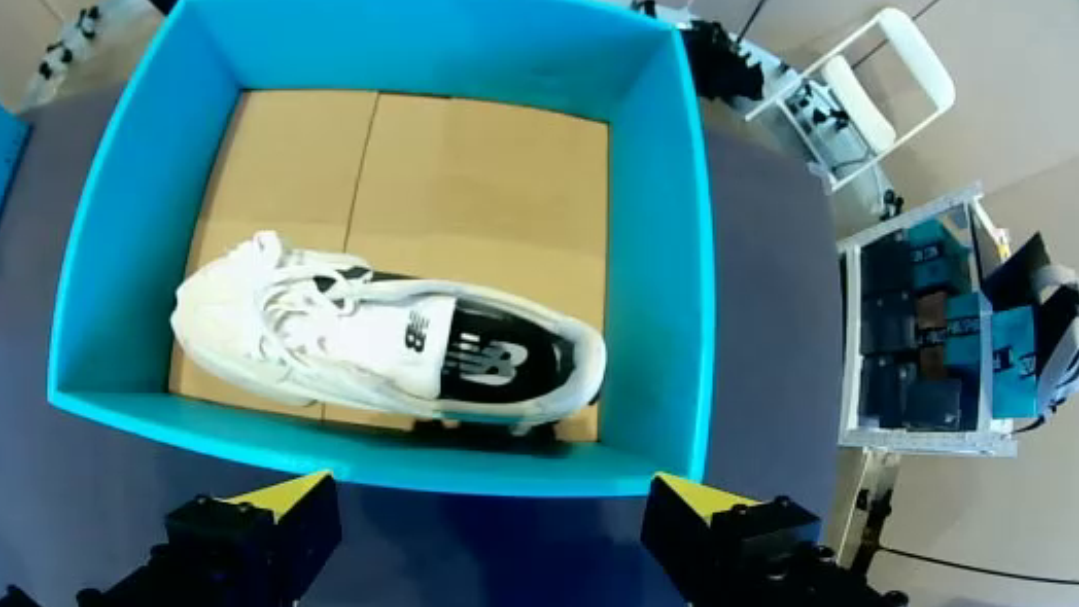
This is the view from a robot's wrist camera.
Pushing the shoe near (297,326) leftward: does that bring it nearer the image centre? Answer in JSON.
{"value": "no"}
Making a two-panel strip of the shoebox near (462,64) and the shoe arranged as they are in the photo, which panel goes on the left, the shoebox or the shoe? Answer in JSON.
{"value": "the shoe"}
